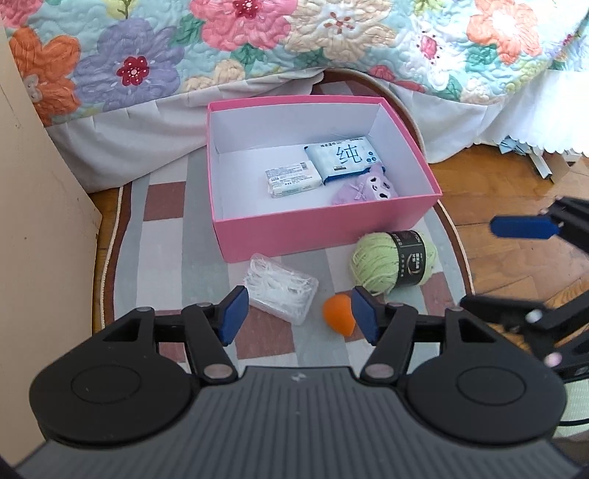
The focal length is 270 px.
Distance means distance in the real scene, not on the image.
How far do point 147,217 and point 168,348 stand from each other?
19.8 cm

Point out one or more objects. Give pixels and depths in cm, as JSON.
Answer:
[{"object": "checked rug", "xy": [165, 235], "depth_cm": 36.7}, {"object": "little purple plush toy", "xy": [364, 189], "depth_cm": 40.5}, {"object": "flowery quilt", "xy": [258, 41], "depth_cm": 34.7}, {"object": "pink box", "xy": [324, 224], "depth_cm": 32.0}, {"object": "small white pack", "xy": [292, 178], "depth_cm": 41.1}, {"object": "egg", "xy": [339, 313], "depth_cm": 30.9}]

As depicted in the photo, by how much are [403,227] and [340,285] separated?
0.415ft

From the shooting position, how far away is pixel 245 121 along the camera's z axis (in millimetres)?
402

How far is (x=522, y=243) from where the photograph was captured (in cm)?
45.7

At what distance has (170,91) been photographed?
0.349 meters

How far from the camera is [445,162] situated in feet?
1.763

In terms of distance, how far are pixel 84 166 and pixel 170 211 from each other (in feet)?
0.551

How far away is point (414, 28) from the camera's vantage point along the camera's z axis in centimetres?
30.8

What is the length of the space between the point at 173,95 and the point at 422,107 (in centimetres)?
42.1

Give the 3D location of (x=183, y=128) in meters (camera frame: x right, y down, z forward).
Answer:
(-0.178, -0.158, 0.399)

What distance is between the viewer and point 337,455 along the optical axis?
3.6 centimetres

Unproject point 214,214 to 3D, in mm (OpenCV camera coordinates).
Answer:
(-81, -12, 273)

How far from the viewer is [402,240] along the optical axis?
12.76 inches

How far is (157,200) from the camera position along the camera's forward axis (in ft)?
1.295

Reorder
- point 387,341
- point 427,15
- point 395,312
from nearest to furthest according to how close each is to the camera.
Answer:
1. point 387,341
2. point 395,312
3. point 427,15

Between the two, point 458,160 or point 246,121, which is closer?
point 246,121

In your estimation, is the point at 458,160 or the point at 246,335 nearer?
the point at 246,335
